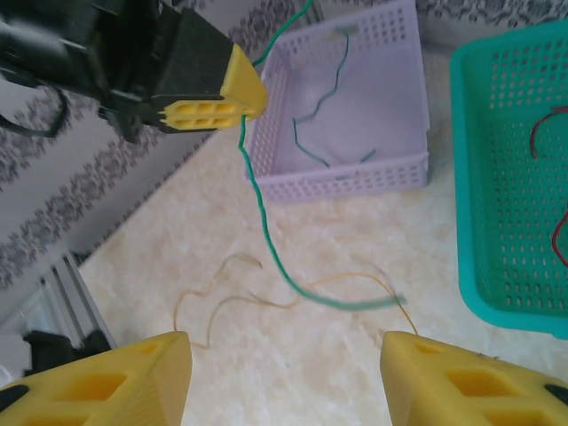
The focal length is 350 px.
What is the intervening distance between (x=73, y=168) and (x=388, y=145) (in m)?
0.551

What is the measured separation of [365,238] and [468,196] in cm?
16.1

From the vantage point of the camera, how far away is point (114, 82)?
0.602ft

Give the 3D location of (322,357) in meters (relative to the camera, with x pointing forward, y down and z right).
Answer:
(0.412, 0.166, 0.045)

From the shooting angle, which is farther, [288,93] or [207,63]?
[288,93]

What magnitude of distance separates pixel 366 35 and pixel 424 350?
0.652 meters

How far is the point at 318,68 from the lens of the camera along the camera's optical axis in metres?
0.674

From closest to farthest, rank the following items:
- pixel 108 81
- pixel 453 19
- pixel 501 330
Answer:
pixel 108 81 → pixel 501 330 → pixel 453 19

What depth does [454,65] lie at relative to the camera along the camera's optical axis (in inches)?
16.57

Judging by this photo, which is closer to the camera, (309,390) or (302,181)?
(309,390)

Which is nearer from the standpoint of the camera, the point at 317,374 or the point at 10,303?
the point at 317,374

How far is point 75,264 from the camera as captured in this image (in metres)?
0.672

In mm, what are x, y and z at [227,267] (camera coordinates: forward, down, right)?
(531, 77, -86)

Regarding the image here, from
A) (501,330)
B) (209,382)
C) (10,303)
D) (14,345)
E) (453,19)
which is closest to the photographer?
(501,330)

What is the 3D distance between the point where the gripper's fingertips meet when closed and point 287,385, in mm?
357

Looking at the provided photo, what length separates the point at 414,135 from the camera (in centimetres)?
51.5

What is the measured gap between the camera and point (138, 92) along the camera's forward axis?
0.611 ft

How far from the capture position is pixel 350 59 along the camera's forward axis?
65.1 cm

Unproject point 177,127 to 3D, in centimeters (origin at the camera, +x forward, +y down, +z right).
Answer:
(22.1, -5.7, -6.7)

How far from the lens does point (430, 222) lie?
1.458ft

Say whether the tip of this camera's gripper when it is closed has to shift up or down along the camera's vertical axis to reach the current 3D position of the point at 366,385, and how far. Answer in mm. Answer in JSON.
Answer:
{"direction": "down", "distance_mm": 149}

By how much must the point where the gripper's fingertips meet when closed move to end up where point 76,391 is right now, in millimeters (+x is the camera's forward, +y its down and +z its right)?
(-25, -1, -42)

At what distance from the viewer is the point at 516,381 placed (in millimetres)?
64

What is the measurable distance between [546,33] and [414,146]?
190 millimetres

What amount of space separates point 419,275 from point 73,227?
637 mm

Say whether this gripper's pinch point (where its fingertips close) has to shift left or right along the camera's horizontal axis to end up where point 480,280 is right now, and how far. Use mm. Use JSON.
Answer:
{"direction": "right", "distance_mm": 176}

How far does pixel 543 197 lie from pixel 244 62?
0.387 meters
